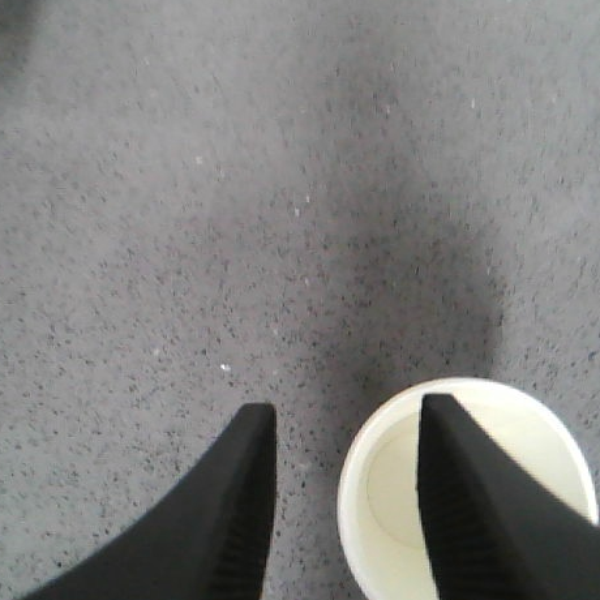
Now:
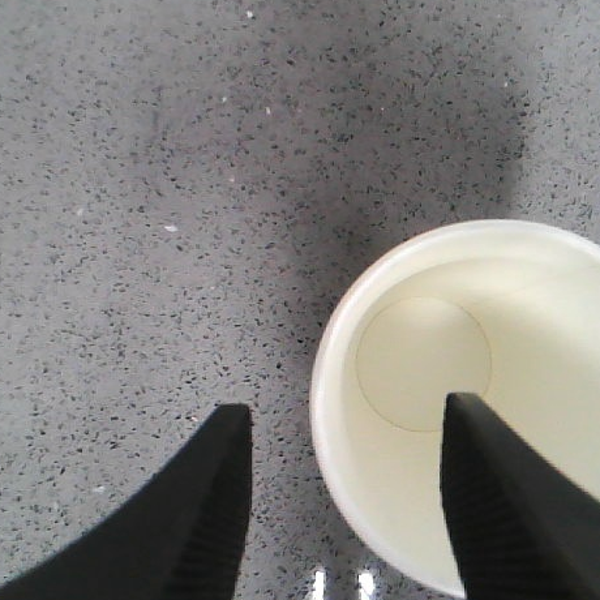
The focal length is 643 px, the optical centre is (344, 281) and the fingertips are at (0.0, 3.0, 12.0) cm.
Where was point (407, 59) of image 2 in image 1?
[414, 248]
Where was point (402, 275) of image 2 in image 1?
[405, 413]
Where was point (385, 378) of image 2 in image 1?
[390, 499]
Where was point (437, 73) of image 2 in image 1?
[436, 259]
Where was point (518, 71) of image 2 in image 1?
[498, 261]
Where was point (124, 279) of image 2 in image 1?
[185, 407]
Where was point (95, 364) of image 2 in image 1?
[156, 476]
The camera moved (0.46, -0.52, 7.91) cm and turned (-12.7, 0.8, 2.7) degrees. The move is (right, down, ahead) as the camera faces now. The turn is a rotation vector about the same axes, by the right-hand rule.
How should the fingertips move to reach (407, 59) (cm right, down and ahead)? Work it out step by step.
In image 1: (414, 248)
Lens distortion: small
Corrected for the turn = (414, 248) rotated by (12.7, -0.8, -2.7) degrees = (402, 98)
Disparity in y = 98 - 59 = 39 px
Pixels from centre = 98 - 281 = -183 px
Depth = (focal length * move down - pixels from centre * move ahead) / disparity = (643 * (-0.52) - (-183) * 7.91) / 39 = (-334.36 - (-1447.53)) / 39 = 1113.17 / 39 = 28.5 cm
Right of the camera = (x - centre x) * depth / focal length = (407 - 344) * 28.5 / 643 = 2.8 cm
Down from the camera = (y - centre y) * depth / focal length = (59 - 281) * 28.5 / 643 = -9.8 cm
Offset = (right, down, depth) - fingertips = (2.8, -9.8, 28.5) - (0.0, 3.0, 12.0) = (2.8, -12.8, 16.5) cm
Between the fingers? no
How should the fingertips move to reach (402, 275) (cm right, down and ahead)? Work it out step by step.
In image 1: (405, 413)
Lens distortion: small
Corrected for the turn = (405, 413) rotated by (12.7, -0.8, -2.7) degrees = (397, 266)
Disparity in y = 266 - 275 = -9 px, too small to triangulate
Estimated depth ≈ 15.5 cm
Right of the camera = (x - centre x) * depth / focal length = (402 - 344) * 15.5 / 643 = 1.4 cm
Down from the camera = (y - centre y) * depth / focal length = (275 - 281) * 15.5 / 643 = -0.1 cm
Offset = (right, down, depth) - fingertips = (1.4, -0.1, 15.5) - (0.0, 3.0, 12.0) = (1.4, -3.1, 3.5) cm
Between the fingers? no
